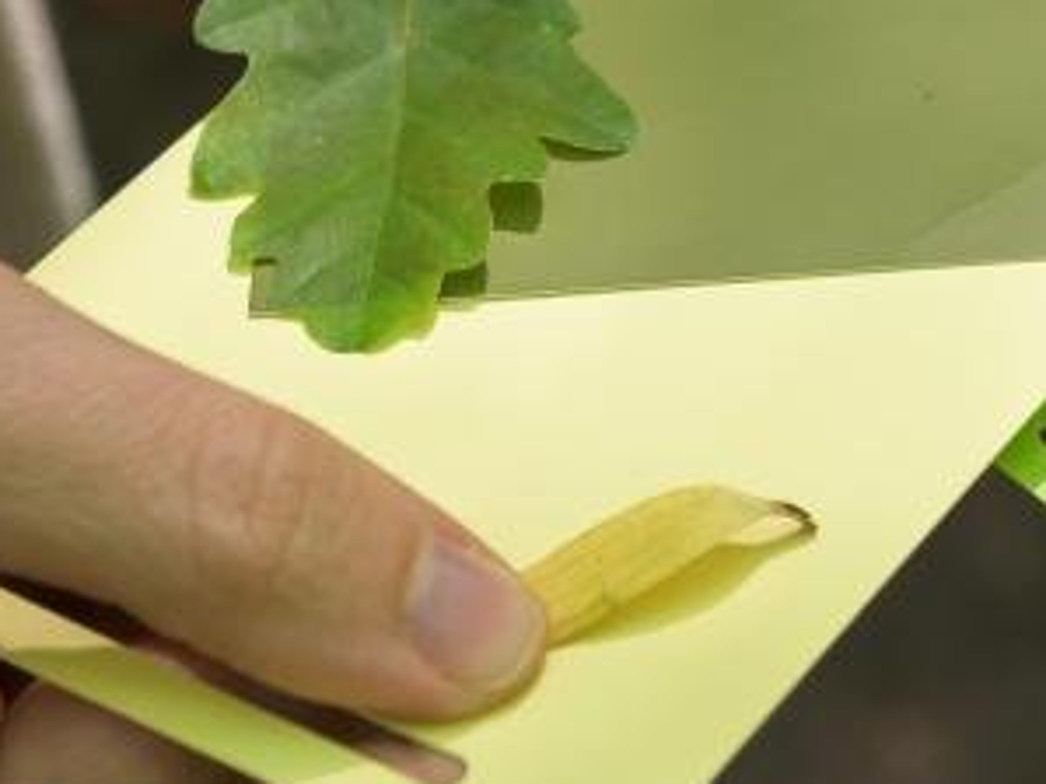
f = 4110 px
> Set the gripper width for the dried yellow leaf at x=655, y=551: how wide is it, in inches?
0.4
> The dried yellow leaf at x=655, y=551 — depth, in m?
0.446
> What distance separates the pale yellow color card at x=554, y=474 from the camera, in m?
0.461
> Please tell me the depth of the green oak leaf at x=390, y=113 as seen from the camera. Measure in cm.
48.4
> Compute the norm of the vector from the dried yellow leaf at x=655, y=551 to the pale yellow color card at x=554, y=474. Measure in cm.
2.0
